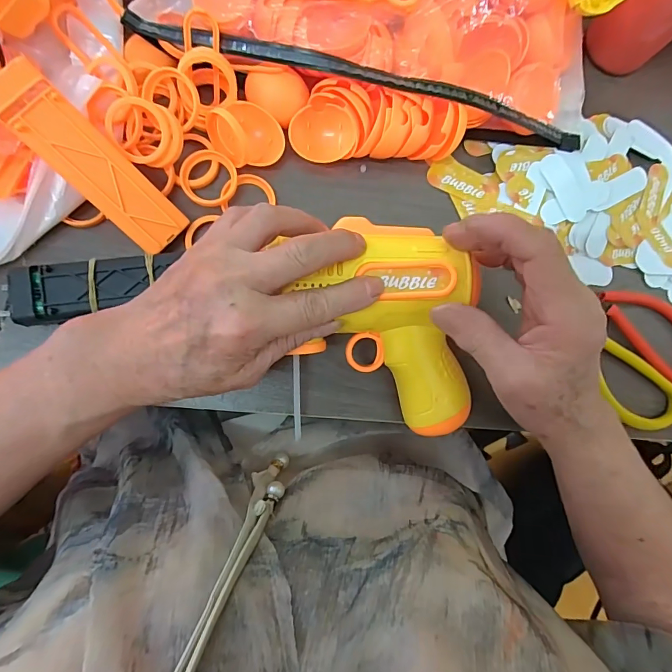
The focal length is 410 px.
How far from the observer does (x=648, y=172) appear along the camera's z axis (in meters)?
0.308

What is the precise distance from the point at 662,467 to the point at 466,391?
1.481 ft

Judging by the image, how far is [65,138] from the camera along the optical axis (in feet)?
0.721

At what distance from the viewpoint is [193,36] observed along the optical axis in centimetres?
24.6

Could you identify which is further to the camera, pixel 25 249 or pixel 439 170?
pixel 439 170

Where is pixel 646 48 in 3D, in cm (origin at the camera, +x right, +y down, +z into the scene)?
(22.4, -20.8, 29.7)

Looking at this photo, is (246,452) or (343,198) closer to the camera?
(246,452)

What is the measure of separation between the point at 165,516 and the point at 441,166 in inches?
10.92

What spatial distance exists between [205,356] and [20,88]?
0.567ft

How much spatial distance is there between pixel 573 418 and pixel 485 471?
19.9cm

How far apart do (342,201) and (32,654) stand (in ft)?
0.884

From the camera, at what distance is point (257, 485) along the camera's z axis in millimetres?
230

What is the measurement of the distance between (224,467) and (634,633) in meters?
0.251

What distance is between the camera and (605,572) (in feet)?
0.809

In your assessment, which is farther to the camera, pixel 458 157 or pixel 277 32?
pixel 458 157

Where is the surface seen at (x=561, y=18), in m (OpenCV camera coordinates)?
(0.145, -0.204, 0.265)

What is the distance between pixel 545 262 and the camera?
0.613ft

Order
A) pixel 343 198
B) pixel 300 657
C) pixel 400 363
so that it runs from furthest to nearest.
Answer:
pixel 343 198, pixel 400 363, pixel 300 657

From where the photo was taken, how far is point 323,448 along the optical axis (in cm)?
27.9

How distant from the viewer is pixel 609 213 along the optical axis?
30.0cm

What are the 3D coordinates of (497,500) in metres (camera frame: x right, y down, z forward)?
(0.156, 0.159, 0.397)

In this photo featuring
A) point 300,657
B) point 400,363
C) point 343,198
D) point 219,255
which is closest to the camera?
point 300,657

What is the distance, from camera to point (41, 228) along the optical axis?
0.247m
